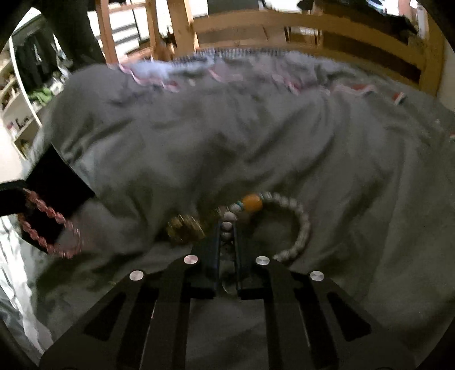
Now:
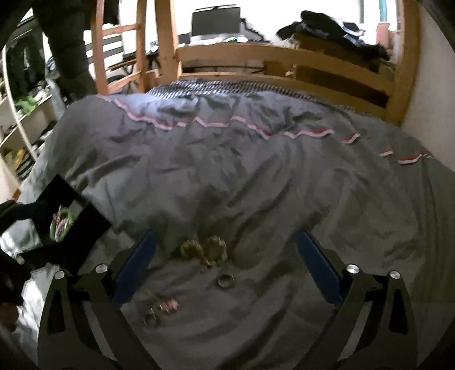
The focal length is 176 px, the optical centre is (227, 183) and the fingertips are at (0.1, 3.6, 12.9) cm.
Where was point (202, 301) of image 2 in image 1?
[195, 312]
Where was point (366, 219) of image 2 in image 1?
[439, 192]
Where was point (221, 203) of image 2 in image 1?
[235, 161]
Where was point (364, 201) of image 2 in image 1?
[434, 167]
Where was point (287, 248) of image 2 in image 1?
[339, 232]
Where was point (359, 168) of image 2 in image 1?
[416, 127]
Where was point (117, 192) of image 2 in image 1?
[104, 155]
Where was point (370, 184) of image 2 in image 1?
[432, 147]
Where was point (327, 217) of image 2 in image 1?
[390, 187]
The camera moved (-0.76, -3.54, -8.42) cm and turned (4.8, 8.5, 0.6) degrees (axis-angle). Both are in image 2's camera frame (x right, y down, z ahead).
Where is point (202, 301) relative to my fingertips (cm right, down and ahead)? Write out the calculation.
Same point in image 1: (195, 312)
Lens distortion: significant, but it mostly cancels in the depth
With the camera's turn undone = (195, 312) rotated by (-4.8, -8.5, -0.6) degrees = (165, 343)
Parallax in y = 343 - 301 = 42 px
Pixels from centre = 343 - 183 = 160 px
Depth = (focal length * move down - pixels from centre * move ahead) / parallax = (176 * (-3.54) - 160 * (-8.42)) / 42 = (-623.04 - (-1347.2)) / 42 = 724.16 / 42 = 17.2 cm
Right of the camera ~ -3.0 cm
Down from the camera ~ 13.8 cm
Offset = (right, down, depth) - fingertips = (-3.0, 13.8, 17.2) - (0.1, 3.6, 12.9) = (-3.1, 10.2, 4.3) cm
Between the fingers? no
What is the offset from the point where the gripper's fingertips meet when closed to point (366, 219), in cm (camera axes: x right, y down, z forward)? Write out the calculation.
Same point in image 1: (439, 192)
Lens distortion: too large to triangulate
Estimated depth ~ 17.3 cm
Right of the camera ~ 18.2 cm
Down from the camera ~ 4.7 cm
Offset = (right, down, depth) - fingertips = (18.2, 4.7, 17.3) - (0.1, 3.6, 12.9) = (18.1, 1.1, 4.4) cm
Between the fingers? no
